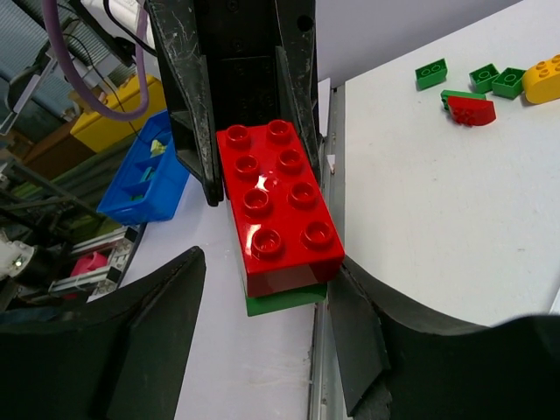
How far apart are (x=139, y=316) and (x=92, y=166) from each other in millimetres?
4281

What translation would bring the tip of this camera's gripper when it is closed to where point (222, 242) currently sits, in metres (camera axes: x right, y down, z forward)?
(-0.101, 0.035, 0.493)

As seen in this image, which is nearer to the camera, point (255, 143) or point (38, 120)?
point (255, 143)

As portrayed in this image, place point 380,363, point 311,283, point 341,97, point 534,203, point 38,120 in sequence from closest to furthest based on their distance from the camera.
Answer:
point 380,363
point 311,283
point 534,203
point 341,97
point 38,120

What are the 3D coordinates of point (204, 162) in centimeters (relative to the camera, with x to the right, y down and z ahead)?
(-3.0, -2.1, 13.5)

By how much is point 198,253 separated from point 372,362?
81mm

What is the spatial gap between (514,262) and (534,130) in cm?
18.4

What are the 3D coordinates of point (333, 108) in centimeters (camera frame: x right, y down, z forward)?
(10.9, -21.8, 69.6)

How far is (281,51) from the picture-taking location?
156mm

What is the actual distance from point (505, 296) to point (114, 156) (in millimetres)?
3830

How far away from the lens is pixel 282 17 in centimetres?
15.7

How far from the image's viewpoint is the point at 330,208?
1.790 ft

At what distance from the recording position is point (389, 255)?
441mm

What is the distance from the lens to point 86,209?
291.3 centimetres

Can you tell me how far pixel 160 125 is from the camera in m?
1.001

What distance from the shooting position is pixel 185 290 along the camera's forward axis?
0.117 m

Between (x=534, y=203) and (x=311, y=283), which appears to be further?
(x=534, y=203)

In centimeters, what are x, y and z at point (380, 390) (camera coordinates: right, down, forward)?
(2.1, 3.7, 7.2)

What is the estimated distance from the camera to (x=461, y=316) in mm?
356

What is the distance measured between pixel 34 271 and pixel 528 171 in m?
1.058

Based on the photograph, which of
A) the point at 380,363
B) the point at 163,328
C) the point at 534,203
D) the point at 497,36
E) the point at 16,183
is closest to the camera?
the point at 380,363

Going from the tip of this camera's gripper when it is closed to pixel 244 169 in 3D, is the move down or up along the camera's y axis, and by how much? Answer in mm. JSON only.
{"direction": "up", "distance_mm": 33}

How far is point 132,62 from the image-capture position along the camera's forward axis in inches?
18.83

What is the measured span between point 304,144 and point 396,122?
19.17 inches

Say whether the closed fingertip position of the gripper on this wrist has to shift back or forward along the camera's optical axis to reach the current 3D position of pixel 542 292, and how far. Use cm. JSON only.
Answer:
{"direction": "forward", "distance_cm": 17.9}

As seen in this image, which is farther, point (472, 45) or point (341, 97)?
point (341, 97)

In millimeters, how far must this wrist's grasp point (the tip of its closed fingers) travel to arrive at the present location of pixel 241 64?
106
